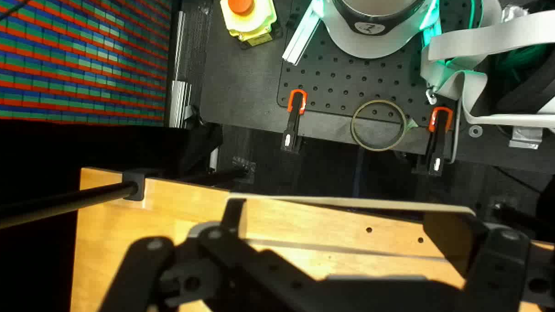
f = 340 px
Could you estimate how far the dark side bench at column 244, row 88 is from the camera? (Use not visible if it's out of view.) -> The z-distance from the camera to the dark side bench at column 244, row 88 is 23.9 inches.
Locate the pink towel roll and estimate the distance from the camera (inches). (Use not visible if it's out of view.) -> not visible
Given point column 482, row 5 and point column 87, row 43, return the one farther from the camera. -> Depth comparison of point column 482, row 5 and point column 87, row 43: the farther is point column 87, row 43.
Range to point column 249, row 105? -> Point column 249, row 105 has a depth from the camera of 23.9 inches.
